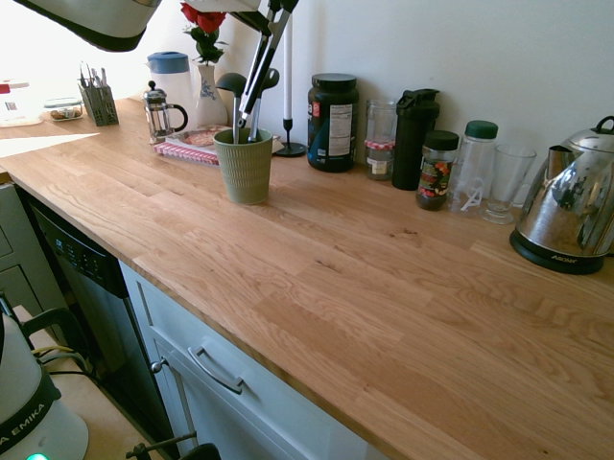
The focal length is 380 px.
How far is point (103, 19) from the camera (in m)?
0.48
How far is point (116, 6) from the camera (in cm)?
47.7
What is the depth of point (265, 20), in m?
0.71
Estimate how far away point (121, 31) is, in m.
0.49
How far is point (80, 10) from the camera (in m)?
0.46
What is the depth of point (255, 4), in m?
0.59
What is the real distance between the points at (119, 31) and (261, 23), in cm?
29.4
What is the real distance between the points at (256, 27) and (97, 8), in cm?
31.0
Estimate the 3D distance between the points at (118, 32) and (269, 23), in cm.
31.5
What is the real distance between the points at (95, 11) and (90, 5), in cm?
0.8
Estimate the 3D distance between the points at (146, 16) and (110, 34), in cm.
5.2
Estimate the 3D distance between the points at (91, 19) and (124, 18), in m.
0.04
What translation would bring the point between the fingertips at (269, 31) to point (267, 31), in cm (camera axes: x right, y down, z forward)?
-0.2, 0.6, -1.2
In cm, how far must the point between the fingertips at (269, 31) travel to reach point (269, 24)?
1.6
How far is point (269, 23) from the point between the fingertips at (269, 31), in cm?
1.7
